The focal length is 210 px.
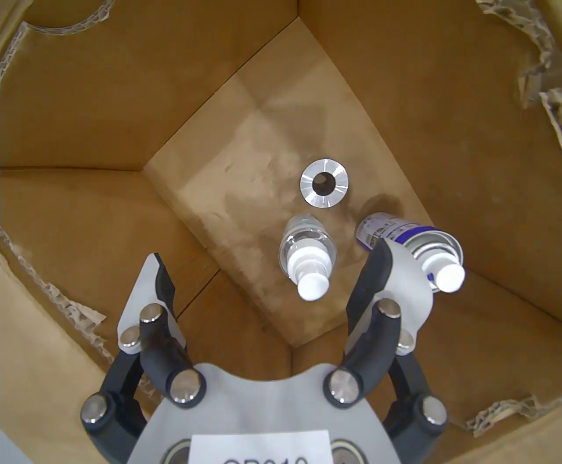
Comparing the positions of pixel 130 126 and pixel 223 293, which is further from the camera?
pixel 223 293

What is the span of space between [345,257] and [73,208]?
0.812ft

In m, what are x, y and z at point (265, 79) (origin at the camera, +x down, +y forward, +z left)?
(-0.151, 0.202, 0.008)

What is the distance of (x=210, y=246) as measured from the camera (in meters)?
0.255

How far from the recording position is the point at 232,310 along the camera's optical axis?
9.05 inches

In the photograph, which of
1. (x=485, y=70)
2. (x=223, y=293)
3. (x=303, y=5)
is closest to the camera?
(x=485, y=70)

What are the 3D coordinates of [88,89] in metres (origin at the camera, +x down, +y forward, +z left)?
(-0.085, 0.116, 0.109)

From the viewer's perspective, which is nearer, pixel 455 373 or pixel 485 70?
pixel 485 70

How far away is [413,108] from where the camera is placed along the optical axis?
13.3 cm

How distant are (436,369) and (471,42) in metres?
0.201

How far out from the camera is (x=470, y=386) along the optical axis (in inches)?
5.10

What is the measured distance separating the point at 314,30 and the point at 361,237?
19.5 centimetres

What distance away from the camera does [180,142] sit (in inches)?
8.94

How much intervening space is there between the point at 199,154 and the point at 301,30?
15.6 cm

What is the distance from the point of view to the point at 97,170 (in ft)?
0.610

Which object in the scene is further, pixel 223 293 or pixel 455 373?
pixel 223 293

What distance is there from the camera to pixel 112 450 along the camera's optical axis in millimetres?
58

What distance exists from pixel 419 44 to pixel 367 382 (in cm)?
14.9

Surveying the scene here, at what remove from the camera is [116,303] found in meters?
0.137

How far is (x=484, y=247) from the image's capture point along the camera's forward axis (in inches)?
6.19

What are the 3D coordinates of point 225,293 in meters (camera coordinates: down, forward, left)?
(0.068, 0.237, 0.055)

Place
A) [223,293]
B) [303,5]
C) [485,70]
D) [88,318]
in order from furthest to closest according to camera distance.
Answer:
[223,293] → [303,5] → [88,318] → [485,70]

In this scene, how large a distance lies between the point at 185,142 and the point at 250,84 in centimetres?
9.1
